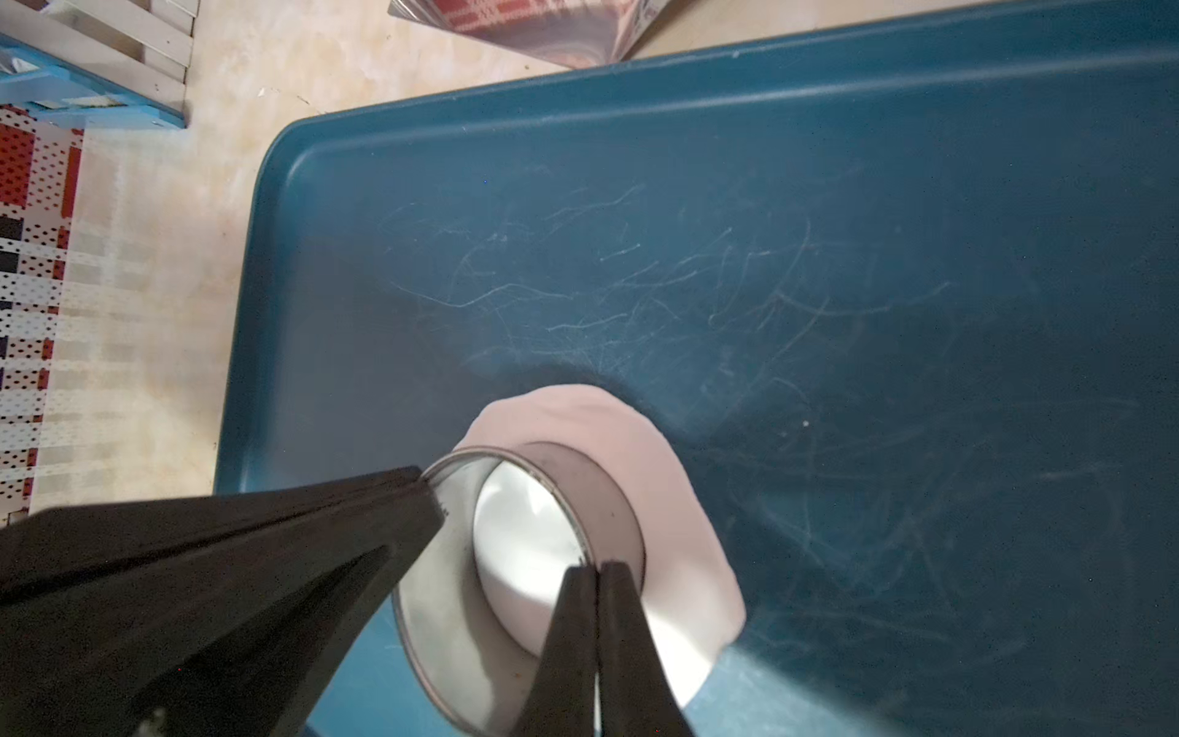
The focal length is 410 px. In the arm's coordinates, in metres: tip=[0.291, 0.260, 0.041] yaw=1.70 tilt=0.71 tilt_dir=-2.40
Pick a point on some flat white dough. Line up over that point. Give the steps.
Flat white dough: at (676, 510)
Spot straight below the gripper: (625, 568)
Error right in the image ~ 0.012 m
Error up in the image ~ 0.014 m
Image right, in the arm's axes = (cos(yaw), sin(yaw)) = (cos(1.70), sin(1.70)) = (-0.129, 0.992)
Image up, in the arm's axes = (-sin(yaw), cos(yaw)) = (-0.992, -0.129)
Move = error right * image right + error up * image up = 0.012 * (-0.129, 0.992) + 0.014 * (-0.992, -0.129) = (-0.015, 0.010) m
New position = tip + move = (0.291, 0.260) + (-0.015, 0.010) = (0.276, 0.270) m
Length of the move = sqrt((-0.015)**2 + 0.010**2) = 0.018 m
Lined up to begin with (within 0.02 m)? 0.018 < 0.02, so yes
